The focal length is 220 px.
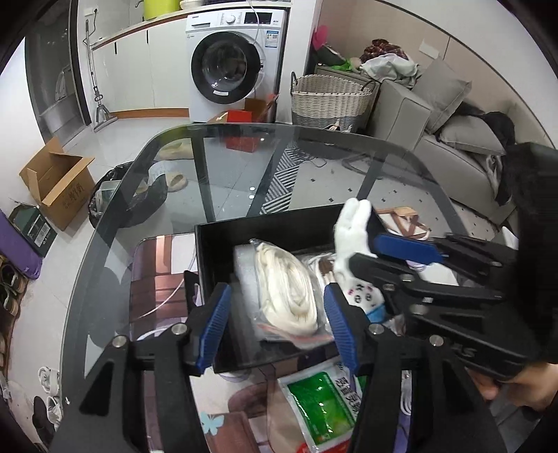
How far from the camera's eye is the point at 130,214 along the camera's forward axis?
29.4 cm

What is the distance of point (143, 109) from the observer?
131.0cm

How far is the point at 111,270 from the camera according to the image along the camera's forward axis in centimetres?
22.5

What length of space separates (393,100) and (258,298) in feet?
3.93

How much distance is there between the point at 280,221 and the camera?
0.629 ft

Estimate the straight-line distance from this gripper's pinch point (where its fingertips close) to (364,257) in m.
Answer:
0.06

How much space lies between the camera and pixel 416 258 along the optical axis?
0.14m

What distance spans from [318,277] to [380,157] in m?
0.42

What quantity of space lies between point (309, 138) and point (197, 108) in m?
1.13

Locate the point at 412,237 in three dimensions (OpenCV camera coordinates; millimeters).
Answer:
(204, 8, 281)

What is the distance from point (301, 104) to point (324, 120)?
0.14 meters

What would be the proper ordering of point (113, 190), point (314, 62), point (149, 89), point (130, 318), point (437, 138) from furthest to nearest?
point (149, 89) → point (314, 62) → point (437, 138) → point (113, 190) → point (130, 318)

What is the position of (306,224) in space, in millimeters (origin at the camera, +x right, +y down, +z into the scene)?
(28, -8, 206)

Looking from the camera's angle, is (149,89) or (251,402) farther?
(149,89)

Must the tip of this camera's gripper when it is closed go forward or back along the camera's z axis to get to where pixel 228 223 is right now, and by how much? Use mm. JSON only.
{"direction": "forward", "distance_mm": 45}

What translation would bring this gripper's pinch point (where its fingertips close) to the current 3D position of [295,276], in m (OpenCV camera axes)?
(0.015, 0.001, 0.042)

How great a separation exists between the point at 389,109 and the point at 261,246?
1.18 metres

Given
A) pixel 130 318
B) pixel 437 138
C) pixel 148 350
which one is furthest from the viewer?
pixel 437 138

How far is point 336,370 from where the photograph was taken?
16.5 centimetres

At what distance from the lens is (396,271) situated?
12.0cm

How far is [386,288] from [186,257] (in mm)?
203

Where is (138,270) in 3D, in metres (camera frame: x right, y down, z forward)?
(-0.161, 0.044, 0.207)

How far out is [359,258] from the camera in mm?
142

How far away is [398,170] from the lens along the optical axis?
1.463 ft

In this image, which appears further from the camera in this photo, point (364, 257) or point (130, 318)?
point (130, 318)

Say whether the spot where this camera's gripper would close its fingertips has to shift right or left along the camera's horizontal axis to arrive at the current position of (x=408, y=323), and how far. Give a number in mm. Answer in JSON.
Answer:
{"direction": "right", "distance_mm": 61}

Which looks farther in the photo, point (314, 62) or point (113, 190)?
point (314, 62)
